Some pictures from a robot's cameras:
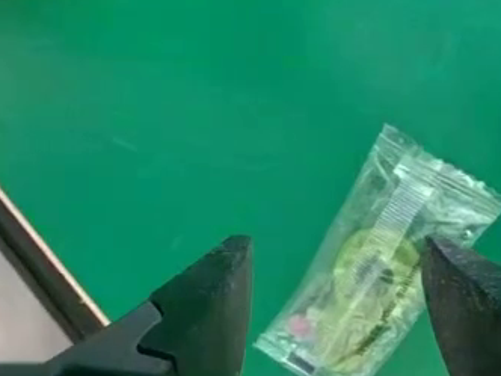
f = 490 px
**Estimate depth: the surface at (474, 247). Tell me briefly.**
About 12.7 cm.

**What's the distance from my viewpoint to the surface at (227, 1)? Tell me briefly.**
It's 15.9 cm away.

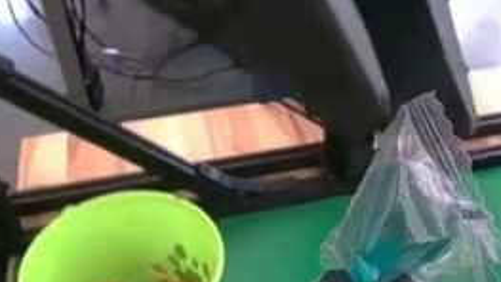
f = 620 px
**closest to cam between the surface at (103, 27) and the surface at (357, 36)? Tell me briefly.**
The surface at (357, 36), by the look of it.

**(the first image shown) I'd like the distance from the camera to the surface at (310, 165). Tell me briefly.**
Roughly 15.0 cm.

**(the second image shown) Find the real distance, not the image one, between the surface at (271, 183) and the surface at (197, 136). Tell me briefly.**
They're about 13.6 cm apart.

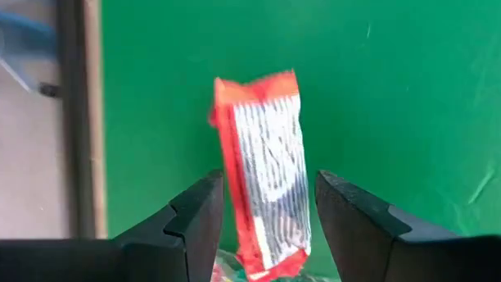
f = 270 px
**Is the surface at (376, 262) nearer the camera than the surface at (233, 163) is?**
yes

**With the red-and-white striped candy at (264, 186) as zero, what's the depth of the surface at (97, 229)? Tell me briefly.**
Estimated 3.5 cm.

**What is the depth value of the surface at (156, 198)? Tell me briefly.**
It's about 13.1 cm away.

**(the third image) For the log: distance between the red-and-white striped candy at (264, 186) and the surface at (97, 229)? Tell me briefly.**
approx 9.8 cm

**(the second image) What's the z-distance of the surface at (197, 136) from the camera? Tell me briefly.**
The depth is 75.5 cm.

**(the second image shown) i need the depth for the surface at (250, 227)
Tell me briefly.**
It's 63.4 cm away.

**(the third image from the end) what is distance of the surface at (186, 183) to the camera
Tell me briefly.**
Around 17.6 cm.

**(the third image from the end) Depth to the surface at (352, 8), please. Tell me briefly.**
Around 13.8 cm.

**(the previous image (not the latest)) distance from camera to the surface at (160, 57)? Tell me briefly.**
It's roughly 227.4 cm from the lens.

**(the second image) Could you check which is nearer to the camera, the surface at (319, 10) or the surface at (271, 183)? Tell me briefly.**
The surface at (319, 10), it seems.

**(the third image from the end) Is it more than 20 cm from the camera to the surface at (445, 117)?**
no

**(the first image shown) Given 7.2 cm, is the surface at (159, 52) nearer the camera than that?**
no

